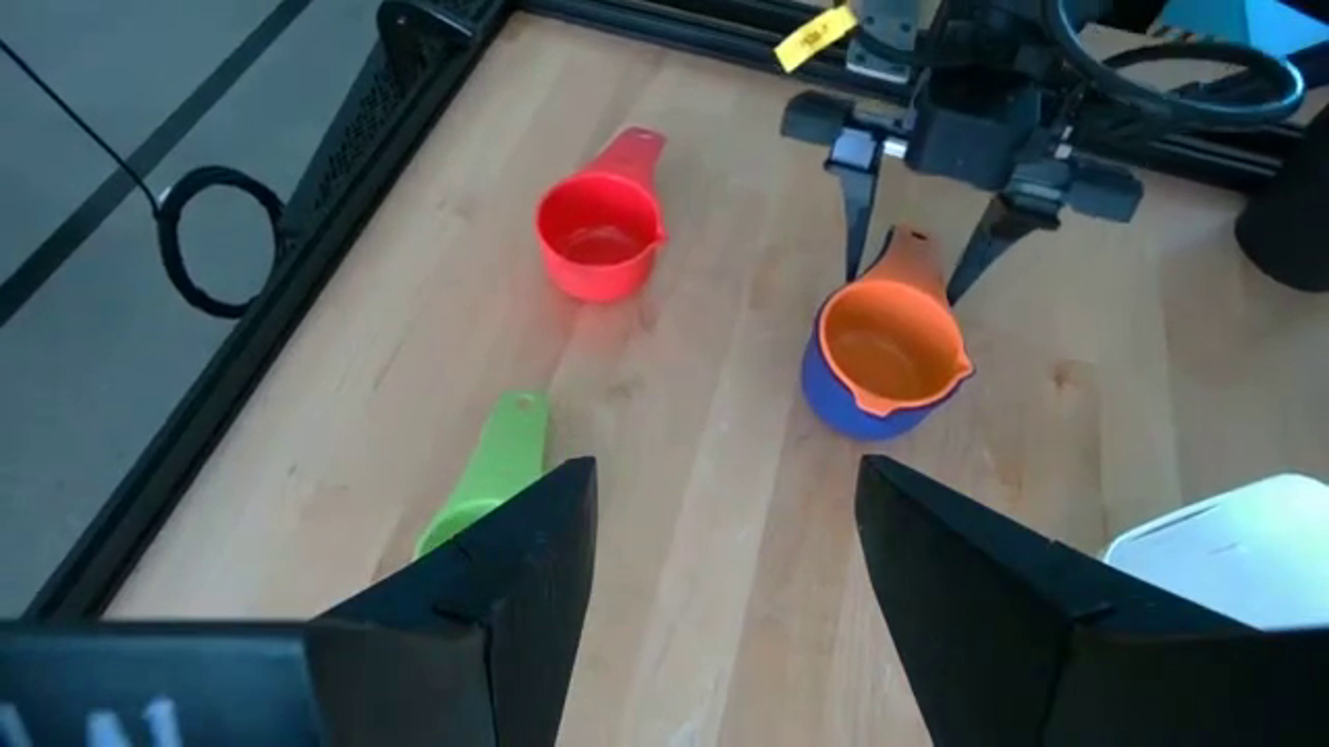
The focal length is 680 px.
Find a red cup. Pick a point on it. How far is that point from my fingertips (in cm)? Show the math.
Where the fingertips would meet: pixel (732, 497), depth ≈ 11.0 cm
Red cup: pixel (597, 216), depth ≈ 43.6 cm
Ahead = object depth − fingertip depth = 43.6 − 11.0 = 32.6 cm
Right of the fingertips ≈ -5.8 cm
Down from the fingertips ≈ -12.5 cm
Total distance = √(ahead² + right² + down²) = √(32.6² + (-5.8)² + (-12.5)²) = 35.4 cm
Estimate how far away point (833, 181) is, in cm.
49.8
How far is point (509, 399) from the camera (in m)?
0.373
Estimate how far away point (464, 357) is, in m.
0.408
